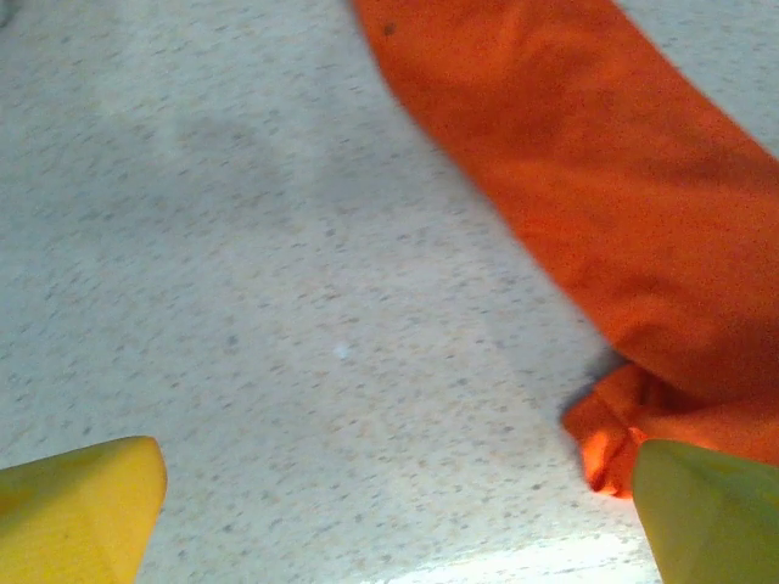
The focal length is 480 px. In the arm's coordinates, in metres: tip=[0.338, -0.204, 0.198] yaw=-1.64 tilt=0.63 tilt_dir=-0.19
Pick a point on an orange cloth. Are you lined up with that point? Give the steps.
Orange cloth: pixel (637, 194)
Where the gripper would land if it went straight down: (369, 397)
Offset right in the image ≈ 0.146 m
Offset up in the image ≈ 0.113 m
Image right, in the arm's axes = (cos(yaw), sin(yaw)) = (cos(-1.64), sin(-1.64)) = (-0.069, -0.998)
Image up, in the arm's axes = (-sin(yaw), cos(yaw)) = (0.998, -0.069)
Move = offset right · image right + offset up · image up = 0.146 · (-0.069, -0.998) + 0.113 · (0.998, -0.069) = (0.103, -0.154) m
Target = tip + move = (0.338, -0.204) + (0.103, -0.154) = (0.441, -0.358) m
Distance to move = √(0.103² + (-0.154)²) = 0.185 m
Lined up (within 0.02 m)? 0.185 ≥ 0.02, so no
